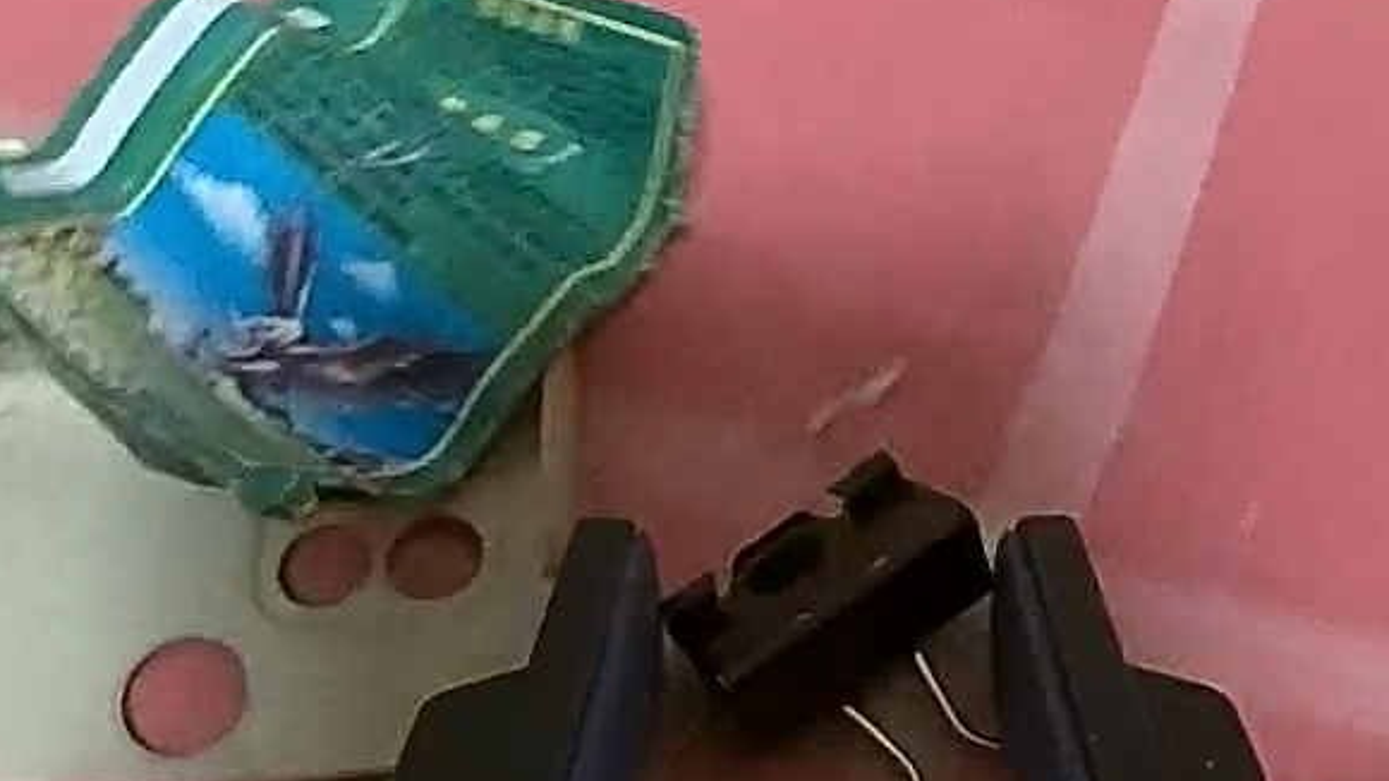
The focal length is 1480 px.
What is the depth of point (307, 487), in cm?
13.1
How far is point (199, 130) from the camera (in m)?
0.14
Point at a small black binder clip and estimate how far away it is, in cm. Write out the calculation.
Pixel: (820, 612)
Edge pixels: (706, 688), (968, 508)
Apparent size = √((968 − 706)² + (688 − 508)²) = 318 px
True size ≈ 2.6 cm
Depth = focal length × true size / apparent size = 1480 × 2.6 / 318 = 12.1 cm
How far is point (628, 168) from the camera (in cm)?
14.8
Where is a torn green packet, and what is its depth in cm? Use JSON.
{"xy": [365, 240], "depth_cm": 14.0}
